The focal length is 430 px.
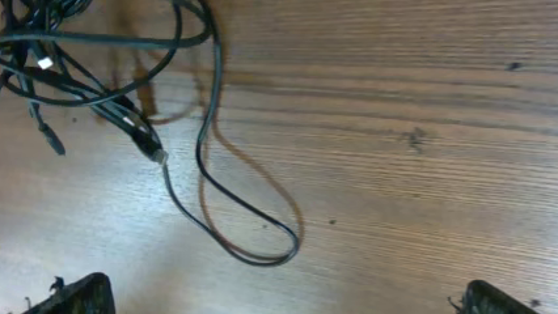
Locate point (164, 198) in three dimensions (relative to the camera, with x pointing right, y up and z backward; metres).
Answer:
(-0.088, -0.031, -0.330)

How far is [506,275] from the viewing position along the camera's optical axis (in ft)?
0.76

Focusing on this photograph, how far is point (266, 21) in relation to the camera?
0.23 metres

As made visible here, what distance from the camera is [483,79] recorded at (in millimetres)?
192

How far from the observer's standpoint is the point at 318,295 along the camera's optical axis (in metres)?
0.30

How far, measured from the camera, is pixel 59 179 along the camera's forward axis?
1.252 feet

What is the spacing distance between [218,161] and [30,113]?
0.589 ft

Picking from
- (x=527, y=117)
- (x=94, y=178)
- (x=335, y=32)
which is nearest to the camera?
(x=527, y=117)

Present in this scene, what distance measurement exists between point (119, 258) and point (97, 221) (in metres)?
0.04

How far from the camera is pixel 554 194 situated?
202 mm

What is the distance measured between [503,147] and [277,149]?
0.412 feet

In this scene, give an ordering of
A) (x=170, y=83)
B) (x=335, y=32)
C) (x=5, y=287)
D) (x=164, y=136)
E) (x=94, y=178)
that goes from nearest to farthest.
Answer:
(x=335, y=32), (x=170, y=83), (x=164, y=136), (x=94, y=178), (x=5, y=287)

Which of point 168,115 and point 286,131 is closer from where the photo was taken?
point 286,131

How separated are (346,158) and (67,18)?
0.21 meters

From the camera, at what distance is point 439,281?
0.831 ft

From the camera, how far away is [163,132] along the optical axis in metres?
0.30

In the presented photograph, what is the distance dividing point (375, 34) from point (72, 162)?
0.28 m

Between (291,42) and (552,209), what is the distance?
15.7 cm

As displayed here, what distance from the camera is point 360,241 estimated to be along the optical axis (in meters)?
0.27

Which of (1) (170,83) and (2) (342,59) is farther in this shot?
(1) (170,83)

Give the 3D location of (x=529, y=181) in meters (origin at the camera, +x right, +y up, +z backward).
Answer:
(0.123, -0.012, -0.204)

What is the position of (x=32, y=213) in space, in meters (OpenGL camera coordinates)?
(-0.246, -0.057, -0.431)
